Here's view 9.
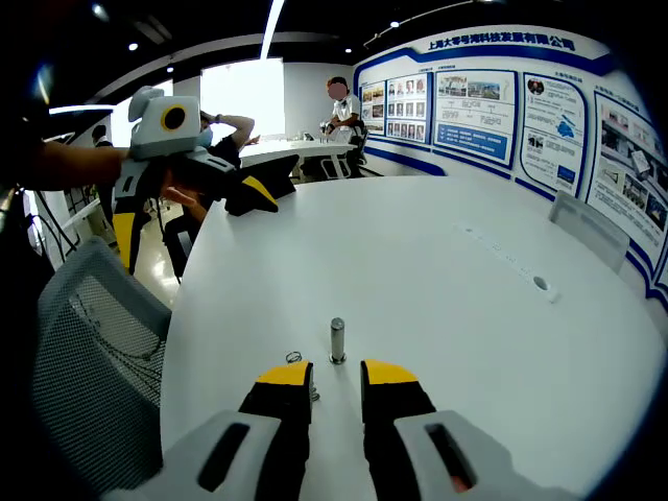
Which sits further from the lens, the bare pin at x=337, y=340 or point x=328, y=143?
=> Point x=328, y=143
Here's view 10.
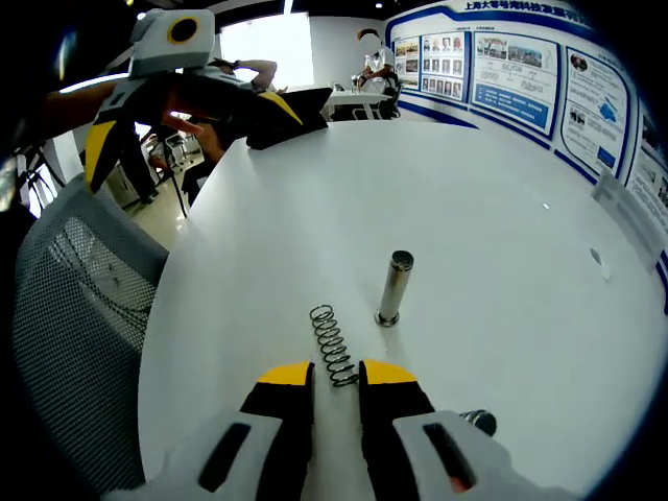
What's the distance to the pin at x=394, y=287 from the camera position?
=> 4.4 in
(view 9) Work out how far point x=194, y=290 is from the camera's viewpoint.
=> 11.2 in
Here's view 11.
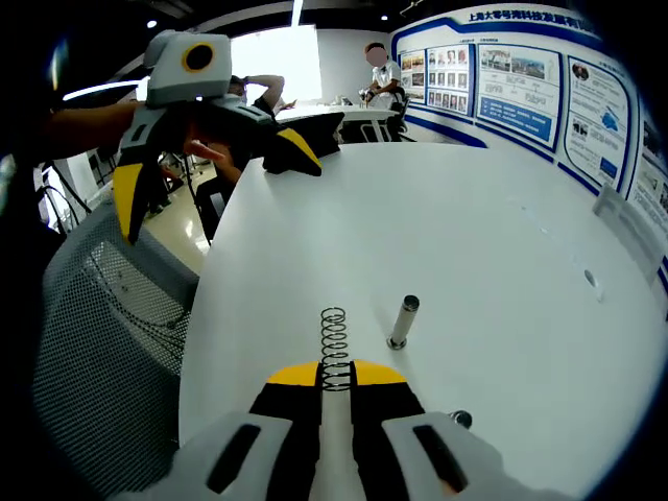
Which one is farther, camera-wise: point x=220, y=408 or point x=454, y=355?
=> Point x=454, y=355
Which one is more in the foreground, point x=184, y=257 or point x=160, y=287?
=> Point x=160, y=287
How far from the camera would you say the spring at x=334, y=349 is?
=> 6.9 in
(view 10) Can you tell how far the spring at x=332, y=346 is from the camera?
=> 5.1 in
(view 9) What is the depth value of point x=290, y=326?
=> 9.5 in
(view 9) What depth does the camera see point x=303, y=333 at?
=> 9.2 in
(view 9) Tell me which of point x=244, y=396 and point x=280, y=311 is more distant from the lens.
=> Point x=280, y=311
